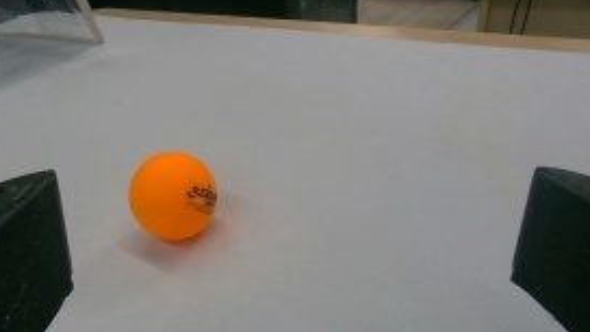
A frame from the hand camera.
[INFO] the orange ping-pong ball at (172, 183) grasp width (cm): 3.9
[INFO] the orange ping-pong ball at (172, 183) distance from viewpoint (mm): 202
